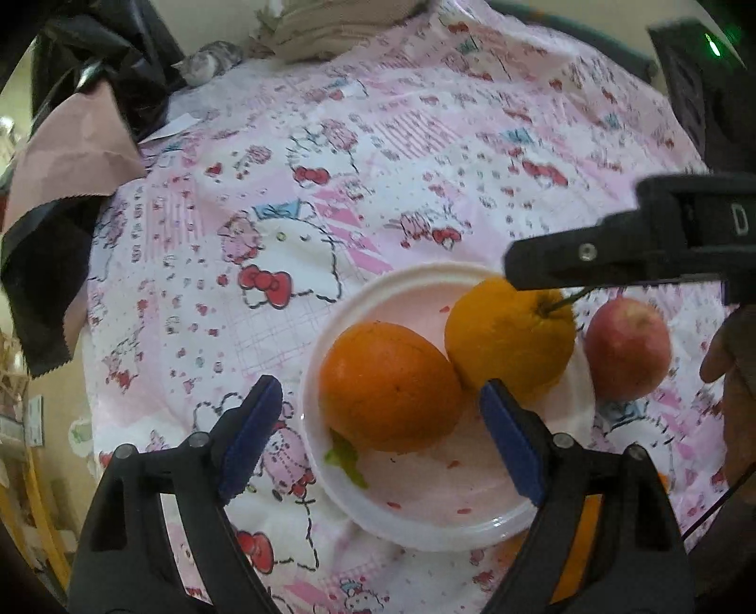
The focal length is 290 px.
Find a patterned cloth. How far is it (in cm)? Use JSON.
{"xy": [460, 135], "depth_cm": 32.2}
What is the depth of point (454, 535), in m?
0.124
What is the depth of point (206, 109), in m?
0.480
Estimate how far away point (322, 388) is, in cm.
14.4
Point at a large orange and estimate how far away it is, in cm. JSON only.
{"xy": [390, 391], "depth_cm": 13.0}
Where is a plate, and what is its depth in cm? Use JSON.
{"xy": [450, 495], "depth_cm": 15.4}
